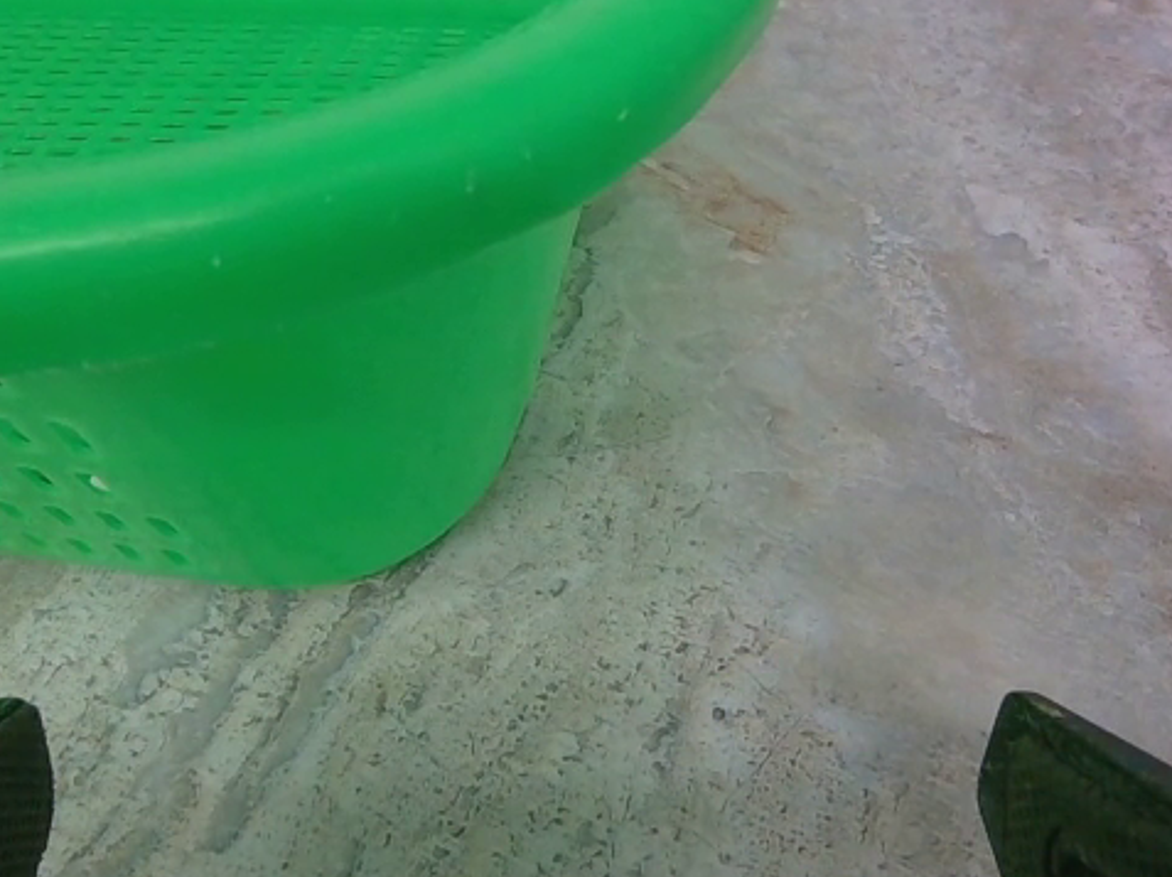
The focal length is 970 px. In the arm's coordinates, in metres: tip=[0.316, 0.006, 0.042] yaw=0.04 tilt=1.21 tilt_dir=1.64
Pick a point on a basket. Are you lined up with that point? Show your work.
Basket: at (261, 276)
Where the gripper would land if it went straight down: (533, 868)
Gap right in the picture ~ -0.012 m
Gap up in the picture ~ 0.006 m
Picture right, in the arm's axes = (cos(yaw), sin(yaw)) = (cos(0.04), sin(0.04)) = (0.999, 0.040)
Picture up, in the arm's axes = (-sin(yaw), cos(yaw)) = (-0.040, 0.999)
Move = gap right * picture right + gap up * picture up = -0.012 * (0.999, 0.040) + 0.006 * (-0.040, 0.999) = (-0.012, 0.006) m
New position = tip + move = (0.316, 0.006) + (-0.012, 0.006) = (0.304, 0.012) m
Length of the move = sqrt((-0.012)**2 + 0.006**2) = 0.013 m
Lined up (within 0.02 m)? 0.013 < 0.02, so yes
